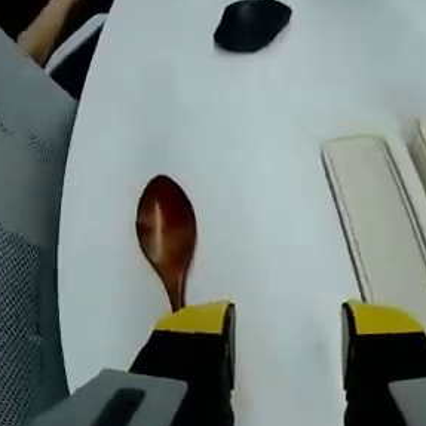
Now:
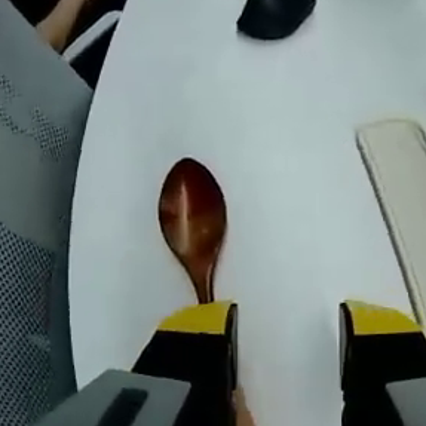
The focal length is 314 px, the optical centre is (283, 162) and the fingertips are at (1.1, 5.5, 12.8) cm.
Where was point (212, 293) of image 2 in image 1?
[183, 299]
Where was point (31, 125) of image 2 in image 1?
[19, 129]
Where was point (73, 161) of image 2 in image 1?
[60, 166]
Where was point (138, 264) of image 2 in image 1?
[119, 270]
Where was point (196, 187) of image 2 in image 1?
[169, 203]
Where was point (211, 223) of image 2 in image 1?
[182, 236]
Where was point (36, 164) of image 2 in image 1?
[24, 163]
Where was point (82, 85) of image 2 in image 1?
[65, 97]
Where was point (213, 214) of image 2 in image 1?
[184, 228]
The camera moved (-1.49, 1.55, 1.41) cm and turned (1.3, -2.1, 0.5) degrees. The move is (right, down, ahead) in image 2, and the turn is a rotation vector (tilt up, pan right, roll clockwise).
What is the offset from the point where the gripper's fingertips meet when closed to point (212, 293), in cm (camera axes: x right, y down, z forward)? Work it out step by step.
Same point in image 1: (183, 299)
Lens distortion: too large to triangulate
Estimated depth ≈ 15.3 cm
Right of the camera ≈ -3.8 cm
Down from the camera ≈ 7.0 cm
Offset = (right, down, depth) - fingertips = (-3.8, 7.0, 15.3) - (1.1, 5.5, 12.8) = (-4.9, 1.5, 2.5) cm
Between the fingers? no
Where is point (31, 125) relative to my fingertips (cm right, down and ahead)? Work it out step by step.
Same point in image 1: (19, 129)
Lens distortion: too large to triangulate
Estimated depth ≈ 17.9 cm
Right of the camera ≈ -19.0 cm
Down from the camera ≈ -2.8 cm
Offset = (right, down, depth) - fingertips = (-19.0, -2.8, 17.9) - (1.1, 5.5, 12.8) = (-20.1, -8.3, 5.1) cm
Between the fingers? no
